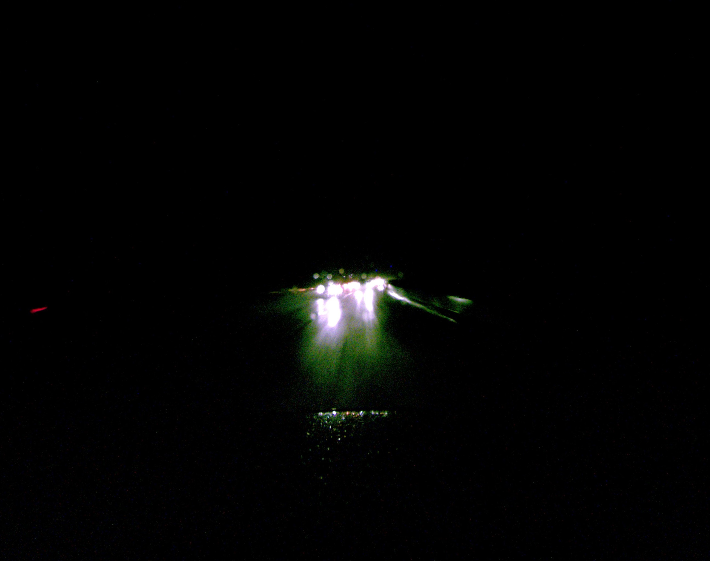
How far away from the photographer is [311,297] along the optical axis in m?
27.1

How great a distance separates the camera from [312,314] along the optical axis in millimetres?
12851

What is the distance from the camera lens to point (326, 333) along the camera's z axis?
312 inches

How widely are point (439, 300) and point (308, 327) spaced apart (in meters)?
5.64

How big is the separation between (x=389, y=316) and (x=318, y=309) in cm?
570

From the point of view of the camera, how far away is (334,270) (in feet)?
18.2

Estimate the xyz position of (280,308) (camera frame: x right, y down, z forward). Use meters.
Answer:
(-5.16, 1.68, 16.84)

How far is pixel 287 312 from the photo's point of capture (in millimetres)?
14288

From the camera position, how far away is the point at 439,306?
1060cm

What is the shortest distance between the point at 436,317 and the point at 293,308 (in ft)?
30.8

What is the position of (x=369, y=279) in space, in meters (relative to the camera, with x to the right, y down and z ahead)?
(2.39, -0.74, 46.20)

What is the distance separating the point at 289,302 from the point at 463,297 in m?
16.5

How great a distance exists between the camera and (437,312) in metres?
10.5

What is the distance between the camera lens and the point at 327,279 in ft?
17.7

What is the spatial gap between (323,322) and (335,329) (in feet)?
5.22

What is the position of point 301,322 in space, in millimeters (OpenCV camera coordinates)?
(-2267, 1633, 10343)

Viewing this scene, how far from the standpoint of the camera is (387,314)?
37.7 feet
